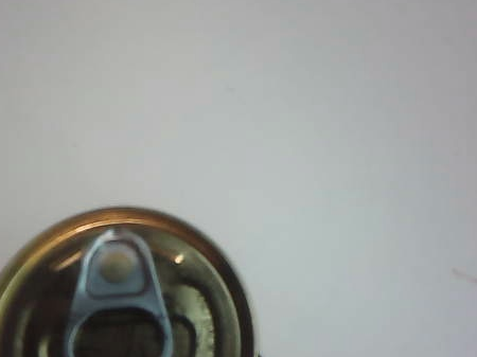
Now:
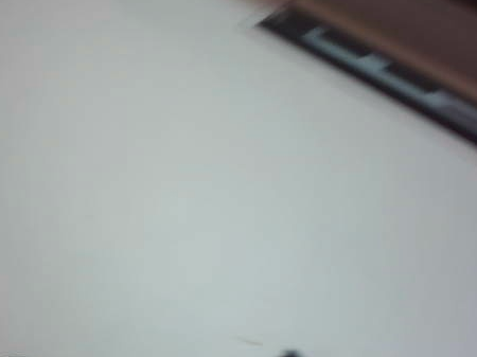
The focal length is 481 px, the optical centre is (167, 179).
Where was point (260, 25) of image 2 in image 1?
out of view
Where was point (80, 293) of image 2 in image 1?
[210, 180]
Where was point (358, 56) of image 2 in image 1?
out of view
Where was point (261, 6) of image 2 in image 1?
out of view
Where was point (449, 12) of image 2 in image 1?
out of view
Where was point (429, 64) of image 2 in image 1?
out of view
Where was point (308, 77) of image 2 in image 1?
out of view
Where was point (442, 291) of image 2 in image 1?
out of view
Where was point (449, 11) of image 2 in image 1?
out of view
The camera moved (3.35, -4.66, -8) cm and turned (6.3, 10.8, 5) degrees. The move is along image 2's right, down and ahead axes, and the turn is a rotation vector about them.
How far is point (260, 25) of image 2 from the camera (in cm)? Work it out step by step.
Match in image 1: out of view, so can't triangulate
Depth ≈ 48.2 cm
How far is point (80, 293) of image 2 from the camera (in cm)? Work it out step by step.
Match in image 1: (210, 180)
Lens distortion: small
Without the rotation = (210, 180) rotated by (-6.3, -10.8, -5) degrees = (121, 233)
Disparity in y = 233 - 293 = -60 px
Pixels from centre = 233 - 179 = 54 px
Depth = (focal length × move down - pixels from centre × move ahead) / disparity = (481 × (-4.66) - 54 × (-8)) / (-60) = (-2241.46 - (-432)) / (-60) = -1809.46 / (-60) = 30.2 cm
